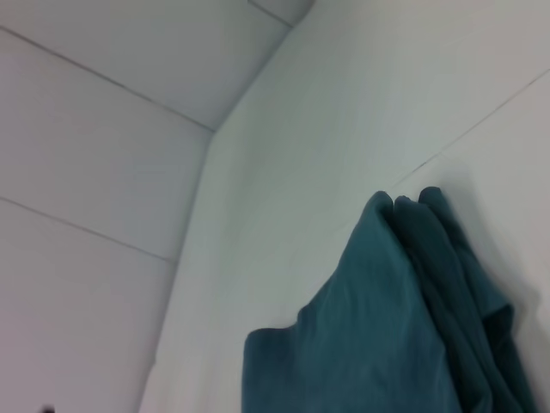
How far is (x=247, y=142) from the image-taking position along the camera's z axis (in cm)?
102.9

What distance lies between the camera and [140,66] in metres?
1.196

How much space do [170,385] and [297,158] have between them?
419mm

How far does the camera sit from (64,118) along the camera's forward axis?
1.149 metres

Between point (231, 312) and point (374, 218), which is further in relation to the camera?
point (231, 312)

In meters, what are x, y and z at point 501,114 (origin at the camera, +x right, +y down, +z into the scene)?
(0.168, -0.072, 0.400)

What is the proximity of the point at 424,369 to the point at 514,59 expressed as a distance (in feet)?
0.816

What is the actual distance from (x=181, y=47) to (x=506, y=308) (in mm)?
982

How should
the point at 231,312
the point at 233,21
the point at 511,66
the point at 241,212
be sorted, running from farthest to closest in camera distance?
the point at 233,21 → the point at 241,212 → the point at 231,312 → the point at 511,66

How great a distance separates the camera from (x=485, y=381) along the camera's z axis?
0.301 metres

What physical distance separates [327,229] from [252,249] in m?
0.210

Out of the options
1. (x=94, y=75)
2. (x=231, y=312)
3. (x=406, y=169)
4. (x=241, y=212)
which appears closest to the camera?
(x=406, y=169)

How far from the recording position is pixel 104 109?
1207mm

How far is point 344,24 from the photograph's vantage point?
2.645 feet

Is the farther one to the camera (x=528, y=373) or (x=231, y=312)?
(x=231, y=312)

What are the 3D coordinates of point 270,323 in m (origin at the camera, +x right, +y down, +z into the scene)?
(-0.012, 0.133, 0.607)

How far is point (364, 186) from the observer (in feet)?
1.772

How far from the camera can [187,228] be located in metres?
1.182

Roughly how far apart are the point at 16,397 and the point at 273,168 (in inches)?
22.45

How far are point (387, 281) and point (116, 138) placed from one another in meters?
0.917

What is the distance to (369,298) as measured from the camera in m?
0.450

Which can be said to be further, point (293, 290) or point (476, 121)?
point (293, 290)

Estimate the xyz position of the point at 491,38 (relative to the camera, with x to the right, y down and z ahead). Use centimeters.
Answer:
(18.1, -14.6, 45.0)
